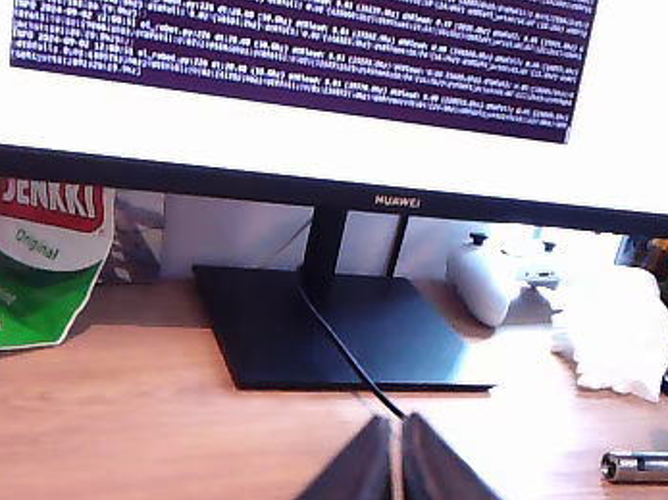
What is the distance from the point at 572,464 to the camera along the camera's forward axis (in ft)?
1.713

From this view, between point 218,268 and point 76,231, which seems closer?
point 76,231

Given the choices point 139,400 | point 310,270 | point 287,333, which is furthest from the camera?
point 310,270

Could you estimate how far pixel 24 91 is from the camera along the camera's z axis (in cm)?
47.2

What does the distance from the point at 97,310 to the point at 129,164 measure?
0.145m

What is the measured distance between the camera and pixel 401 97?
54.1 centimetres

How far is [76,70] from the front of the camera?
18.79 inches

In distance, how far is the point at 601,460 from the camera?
0.517 meters

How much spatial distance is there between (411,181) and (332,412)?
0.155 metres

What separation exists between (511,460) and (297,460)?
13.2cm

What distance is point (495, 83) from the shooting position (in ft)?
1.831

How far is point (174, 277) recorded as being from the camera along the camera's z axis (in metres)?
0.682

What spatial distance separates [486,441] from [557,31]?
267 mm

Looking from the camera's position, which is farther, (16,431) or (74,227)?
(74,227)

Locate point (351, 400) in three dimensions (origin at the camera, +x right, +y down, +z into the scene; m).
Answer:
(0.011, 0.096, 0.548)

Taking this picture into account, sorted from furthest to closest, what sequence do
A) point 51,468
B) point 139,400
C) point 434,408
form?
point 434,408 > point 139,400 > point 51,468

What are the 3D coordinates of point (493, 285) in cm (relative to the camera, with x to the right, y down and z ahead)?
(13.0, 2.9, 70.0)

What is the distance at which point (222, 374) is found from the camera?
55.1 cm

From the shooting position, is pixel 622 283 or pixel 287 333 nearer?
pixel 287 333

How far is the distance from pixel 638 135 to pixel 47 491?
17.38 inches

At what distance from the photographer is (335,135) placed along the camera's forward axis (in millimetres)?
534

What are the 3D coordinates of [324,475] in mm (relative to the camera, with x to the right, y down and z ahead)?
(-1, 29, 109)

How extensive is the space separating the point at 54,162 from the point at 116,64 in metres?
0.064
